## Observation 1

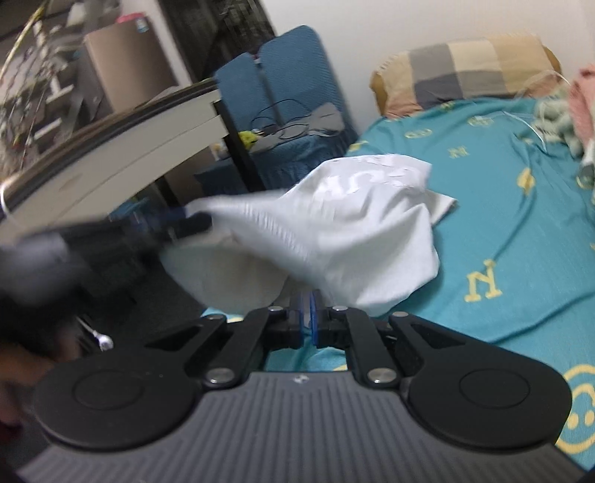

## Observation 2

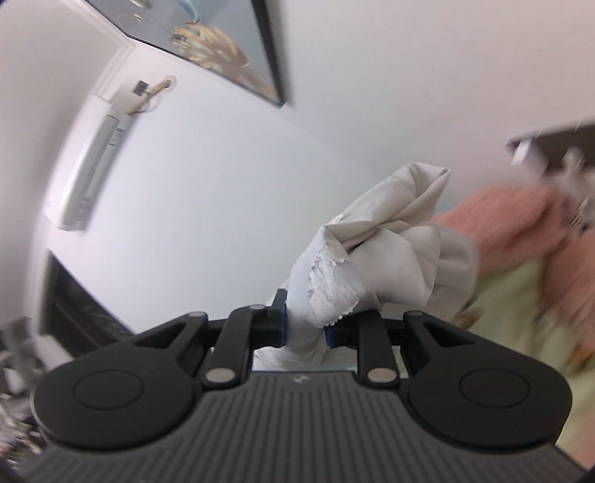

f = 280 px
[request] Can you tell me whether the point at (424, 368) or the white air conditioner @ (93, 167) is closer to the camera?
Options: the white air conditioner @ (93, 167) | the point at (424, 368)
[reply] the point at (424, 368)
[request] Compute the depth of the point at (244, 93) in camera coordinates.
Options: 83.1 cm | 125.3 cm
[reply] 125.3 cm
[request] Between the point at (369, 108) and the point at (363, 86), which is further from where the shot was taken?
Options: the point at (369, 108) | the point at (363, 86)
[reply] the point at (369, 108)
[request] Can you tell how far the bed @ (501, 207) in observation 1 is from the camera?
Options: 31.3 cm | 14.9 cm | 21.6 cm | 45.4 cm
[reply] 31.3 cm
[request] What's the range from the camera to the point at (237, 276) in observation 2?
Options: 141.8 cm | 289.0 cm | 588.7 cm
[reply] 141.8 cm
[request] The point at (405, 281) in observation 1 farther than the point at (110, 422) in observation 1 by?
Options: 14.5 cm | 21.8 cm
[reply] 21.8 cm
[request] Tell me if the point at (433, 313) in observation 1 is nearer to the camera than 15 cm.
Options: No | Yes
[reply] No
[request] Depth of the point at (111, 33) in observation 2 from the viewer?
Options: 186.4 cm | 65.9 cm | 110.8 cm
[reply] 110.8 cm
